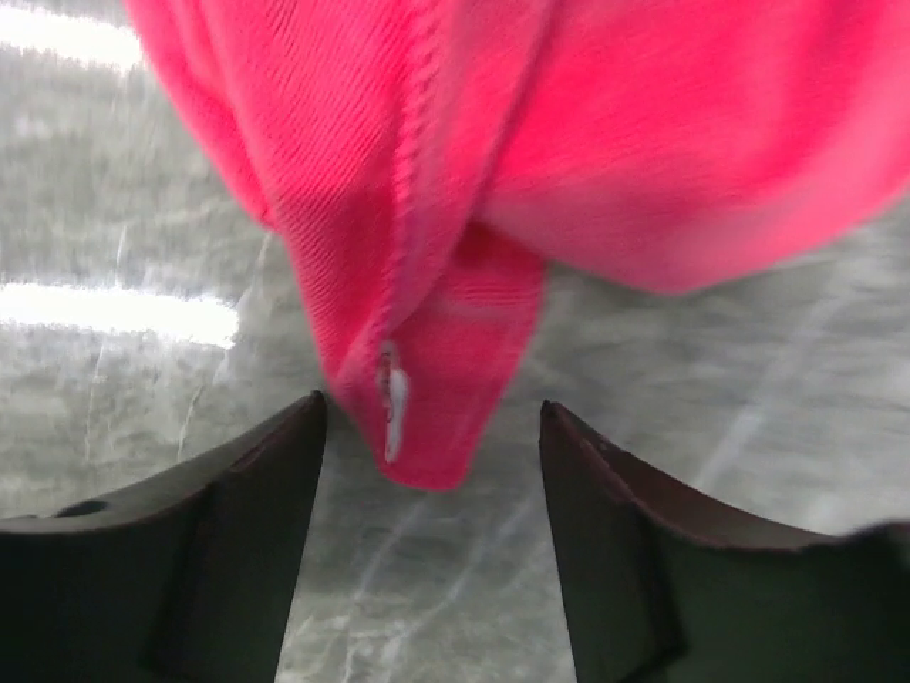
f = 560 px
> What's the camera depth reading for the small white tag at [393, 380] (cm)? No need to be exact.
14 centimetres.
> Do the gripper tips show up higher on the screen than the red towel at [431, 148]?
No.
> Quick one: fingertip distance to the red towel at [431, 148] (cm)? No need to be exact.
7 centimetres.
